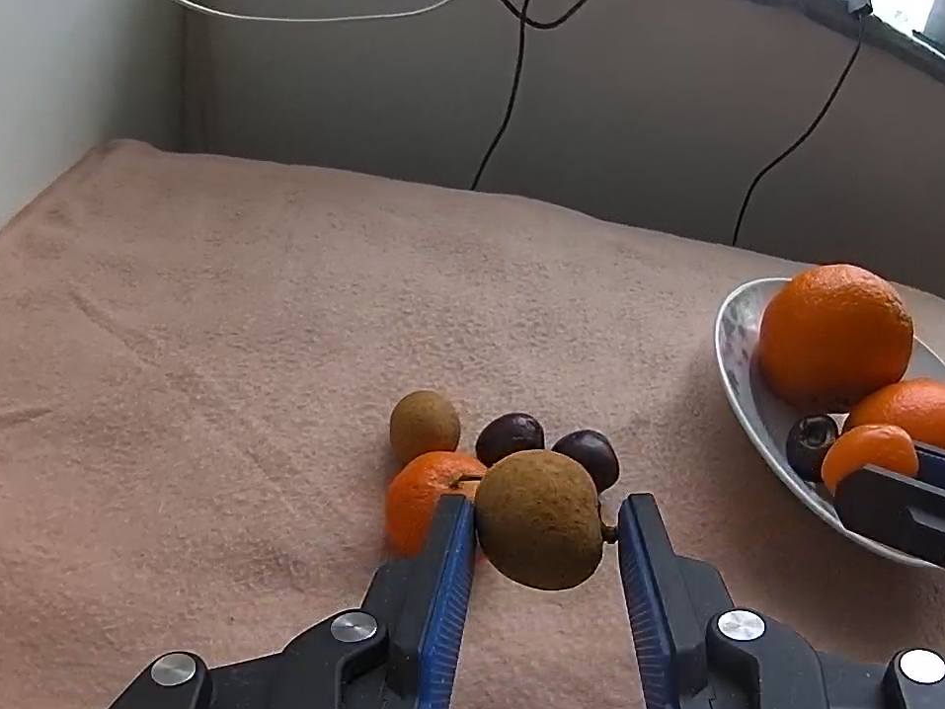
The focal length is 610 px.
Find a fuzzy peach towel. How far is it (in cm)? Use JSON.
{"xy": [127, 449], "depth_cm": 16.9}
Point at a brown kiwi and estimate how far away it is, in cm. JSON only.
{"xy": [539, 525], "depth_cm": 11.3}
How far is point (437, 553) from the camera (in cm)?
9.8
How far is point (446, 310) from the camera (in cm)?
26.5
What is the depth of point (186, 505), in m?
0.162
